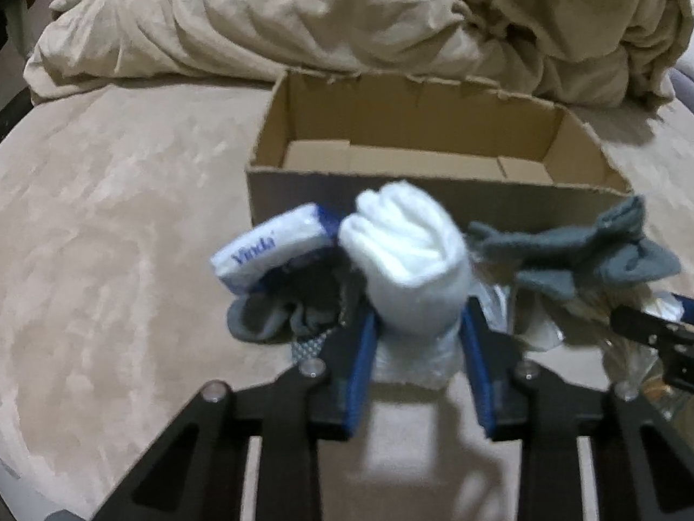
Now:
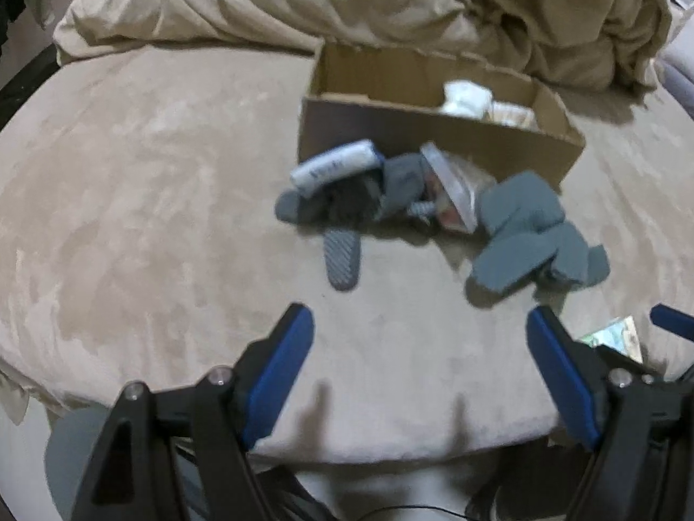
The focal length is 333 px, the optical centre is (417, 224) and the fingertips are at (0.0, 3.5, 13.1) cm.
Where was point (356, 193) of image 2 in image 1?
[324, 294]
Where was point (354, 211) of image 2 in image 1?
[326, 319]
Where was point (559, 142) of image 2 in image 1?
[604, 195]
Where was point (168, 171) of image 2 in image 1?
[108, 255]
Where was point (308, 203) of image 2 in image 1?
[254, 309]
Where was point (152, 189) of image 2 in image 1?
[90, 280]
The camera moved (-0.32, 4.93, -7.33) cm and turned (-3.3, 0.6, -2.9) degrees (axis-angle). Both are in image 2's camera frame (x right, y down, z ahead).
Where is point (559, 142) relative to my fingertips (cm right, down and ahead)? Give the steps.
Match in image 1: (604, 195)
Lens distortion: too large to triangulate
Depth by eye ~ 27.5 cm
Right of the camera ~ 12.9 cm
Down from the camera ~ -7.5 cm
Offset = (right, down, depth) - fingertips = (12.9, -7.5, 27.5) - (0.0, 3.5, 13.1) = (12.9, -11.0, 14.4) cm
If I closed now, would that point be between the fingertips? no
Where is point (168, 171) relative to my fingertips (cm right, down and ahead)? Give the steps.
Match in image 1: (108, 255)
Lens distortion: too large to triangulate
Depth by eye ~ 22.8 cm
Right of the camera ~ -21.8 cm
Down from the camera ~ -4.7 cm
Offset = (right, down, depth) - fingertips = (-21.8, -4.7, 22.8) - (0.0, 3.5, 13.1) = (-21.8, -8.2, 9.7) cm
If I closed now, would that point be between the fingertips? no
